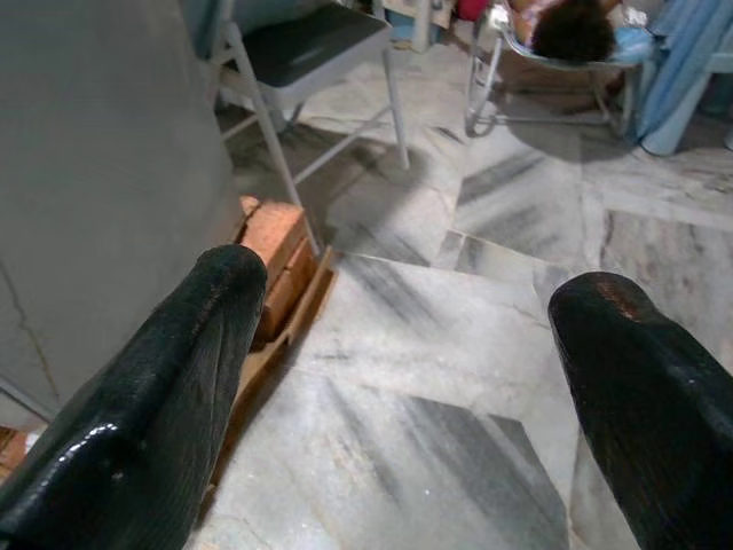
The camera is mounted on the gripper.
**Question:** Guess how far the folding chair at (310, 46) is from the lens. Give it in m. Tell me briefly.
**Answer:** In this image, the depth of the folding chair at (310, 46) is roughly 0.904 m.

**Question:** Check if the spot at pixel (731, 199) is closer to camera than the spot at pixel (633, 472). Return a boolean.
**Answer:** false

**Question:** Is the separation between the spot at pixel (175, 529) and the camera under 0.036 m? Return a boolean.
**Answer:** false

